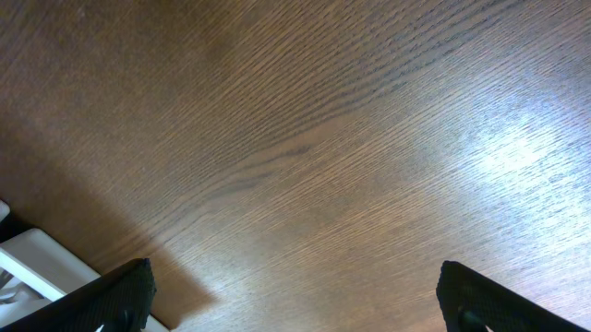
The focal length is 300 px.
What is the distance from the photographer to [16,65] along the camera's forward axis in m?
0.203

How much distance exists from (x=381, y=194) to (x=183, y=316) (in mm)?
257

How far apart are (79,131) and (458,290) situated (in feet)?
0.847

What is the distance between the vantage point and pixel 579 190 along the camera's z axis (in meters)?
0.216

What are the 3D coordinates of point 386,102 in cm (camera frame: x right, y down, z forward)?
(6.1, -4.1, 19.6)

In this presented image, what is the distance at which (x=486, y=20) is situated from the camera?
169 mm

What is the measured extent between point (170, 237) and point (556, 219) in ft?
1.045

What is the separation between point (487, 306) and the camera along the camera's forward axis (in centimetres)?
7.1

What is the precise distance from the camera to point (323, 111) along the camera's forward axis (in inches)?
7.96

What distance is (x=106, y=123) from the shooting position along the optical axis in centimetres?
21.9

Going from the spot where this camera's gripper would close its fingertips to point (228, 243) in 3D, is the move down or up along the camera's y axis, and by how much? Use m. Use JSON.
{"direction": "down", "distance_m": 0.035}

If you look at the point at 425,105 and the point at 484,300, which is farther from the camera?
the point at 425,105

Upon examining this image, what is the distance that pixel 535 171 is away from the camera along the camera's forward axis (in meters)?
0.211

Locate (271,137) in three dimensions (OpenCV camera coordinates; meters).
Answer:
(-0.015, -0.019, 0.215)

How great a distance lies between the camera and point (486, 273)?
0.858 ft

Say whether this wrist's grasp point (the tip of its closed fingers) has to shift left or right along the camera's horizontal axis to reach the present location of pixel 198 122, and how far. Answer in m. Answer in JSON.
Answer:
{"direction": "left", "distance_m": 0.067}

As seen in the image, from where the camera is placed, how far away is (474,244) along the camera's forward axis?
9.74 inches

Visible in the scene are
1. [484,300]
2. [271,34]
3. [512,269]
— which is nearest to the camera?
[484,300]

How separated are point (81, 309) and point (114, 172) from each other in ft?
0.667

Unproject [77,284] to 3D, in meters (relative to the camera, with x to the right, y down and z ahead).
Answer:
(-0.195, 0.108, 0.268)

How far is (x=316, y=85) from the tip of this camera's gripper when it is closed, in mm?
133

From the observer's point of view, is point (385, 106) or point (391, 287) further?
point (391, 287)

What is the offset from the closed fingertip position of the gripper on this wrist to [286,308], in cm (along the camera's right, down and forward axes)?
(-0.6, 11.2, 21.0)

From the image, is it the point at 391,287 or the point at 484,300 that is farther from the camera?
the point at 391,287

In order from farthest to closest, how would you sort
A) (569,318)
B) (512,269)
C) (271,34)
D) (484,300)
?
(569,318)
(512,269)
(271,34)
(484,300)

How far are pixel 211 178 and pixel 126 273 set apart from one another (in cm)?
15.7

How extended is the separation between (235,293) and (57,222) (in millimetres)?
178
